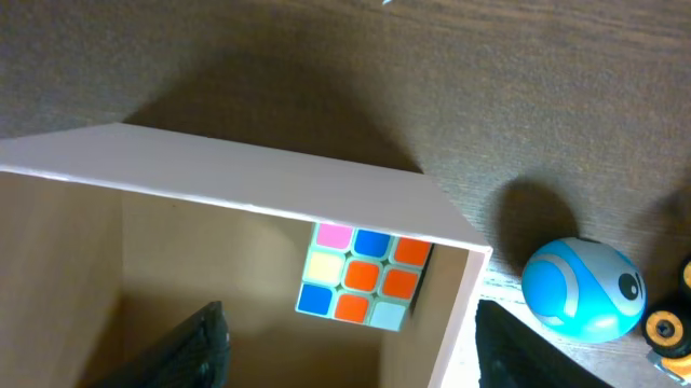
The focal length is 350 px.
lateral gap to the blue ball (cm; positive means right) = +12.7
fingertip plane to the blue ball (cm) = 7.5
